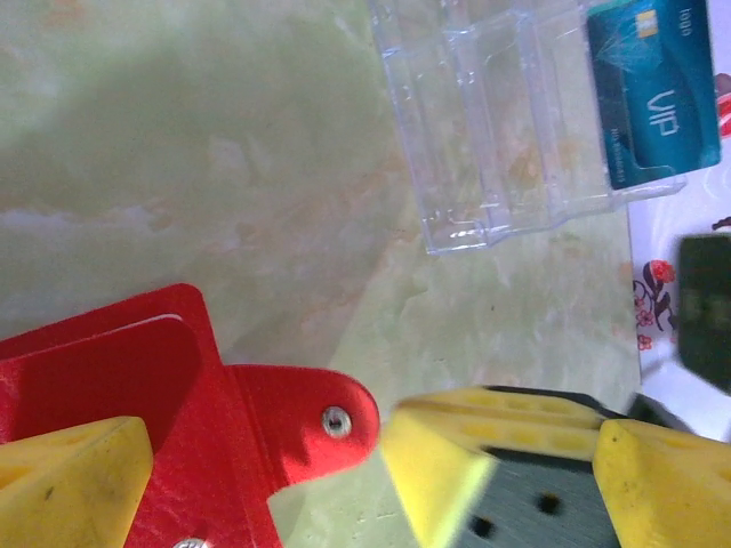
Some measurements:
the surface at (589,246) range from camera: 42.1 cm
farther-by the surface at (650,305) vs the surface at (254,152): 41.1 cm
proximity winner the surface at (540,365) vs the surface at (120,225): the surface at (120,225)
the surface at (254,152) / the surface at (540,365) distance: 26.0 cm
distance from the surface at (233,438) to the surface at (120,225): 7.0 cm
Euclidean the surface at (176,217)–the surface at (650,305): 60.7 cm
